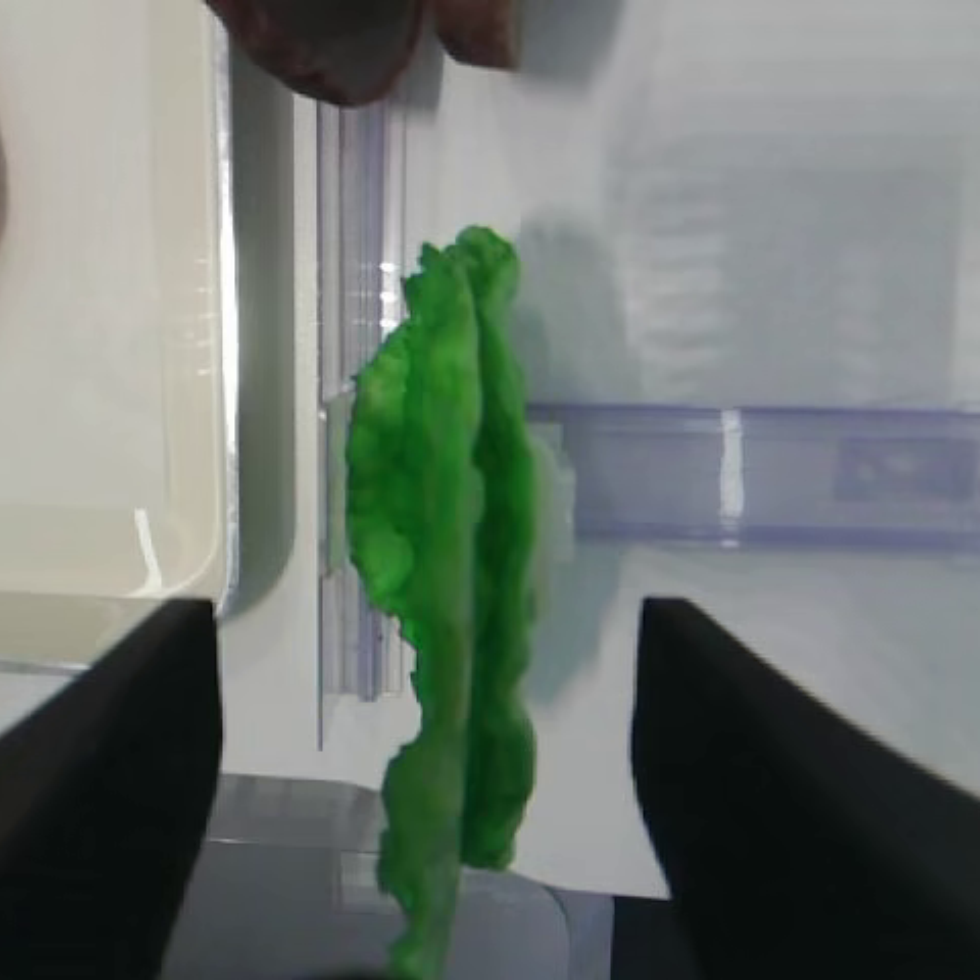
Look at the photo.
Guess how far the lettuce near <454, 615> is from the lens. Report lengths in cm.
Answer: 13
